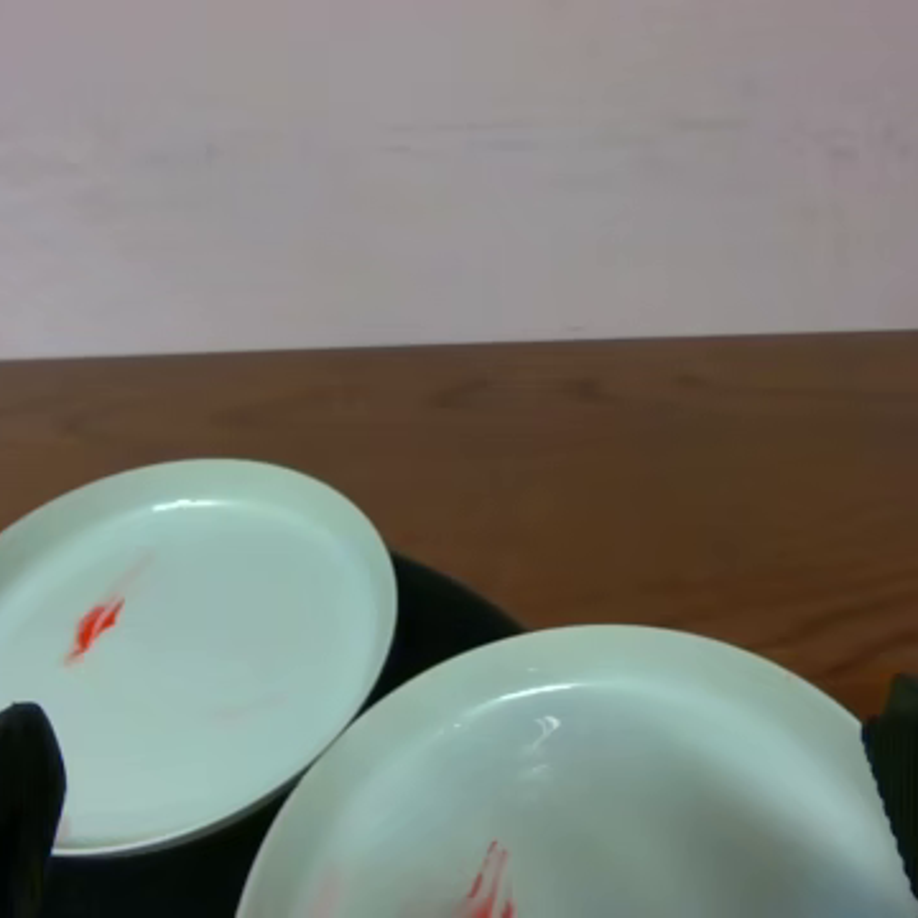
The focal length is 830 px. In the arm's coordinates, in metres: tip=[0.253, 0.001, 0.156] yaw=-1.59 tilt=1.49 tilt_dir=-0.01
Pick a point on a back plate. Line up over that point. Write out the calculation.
Back plate: at (159, 636)
Spot straight below the gripper: below the image
Gap right in the image ≈ -0.120 m
Gap up in the image ≈ 0.184 m
Image right, in the arm's axes = (cos(yaw), sin(yaw)) = (cos(-1.59), sin(-1.59)) = (-0.019, -1.000)
Image up, in the arm's axes = (-sin(yaw), cos(yaw)) = (1.000, -0.019)
Move = gap right * image right + gap up * image up = -0.120 * (-0.019, -1.000) + 0.184 * (1.000, -0.019) = (0.186, 0.117) m
New position = tip + move = (0.253, 0.001) + (0.186, 0.117) = (0.439, 0.118) m
Length of the move = sqrt(0.186^2 + 0.117^2) = 0.220 m
Already lined up (within 0.02 m)? 0.220 >= 0.02, so no
